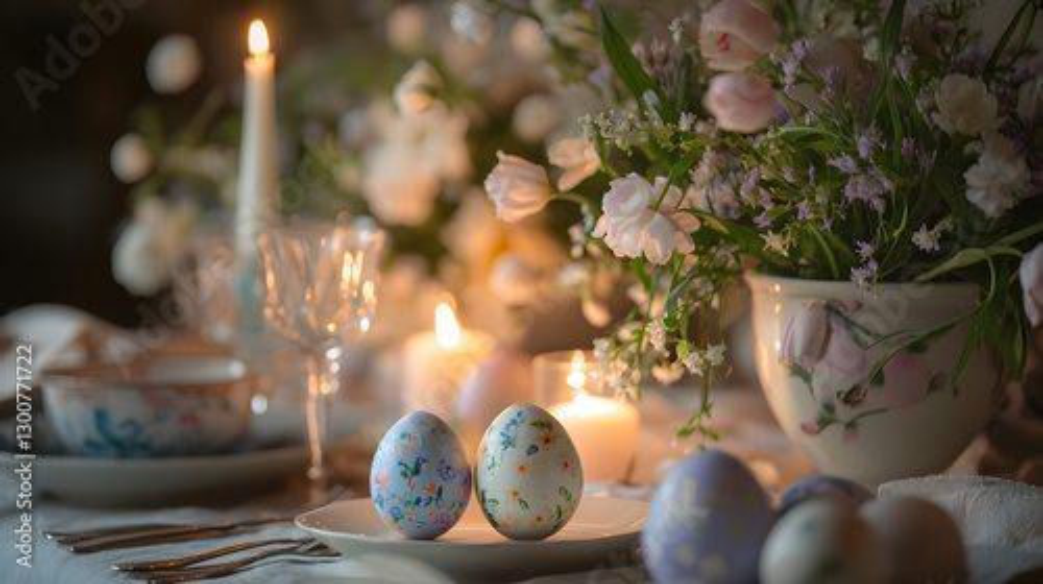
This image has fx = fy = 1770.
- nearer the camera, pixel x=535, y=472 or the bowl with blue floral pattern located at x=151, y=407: pixel x=535, y=472
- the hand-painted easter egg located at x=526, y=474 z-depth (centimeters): 86.0
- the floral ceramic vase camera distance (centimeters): 93.1
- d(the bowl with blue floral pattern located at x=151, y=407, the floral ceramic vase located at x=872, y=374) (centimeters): 41.4
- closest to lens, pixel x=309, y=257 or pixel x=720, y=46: pixel x=720, y=46
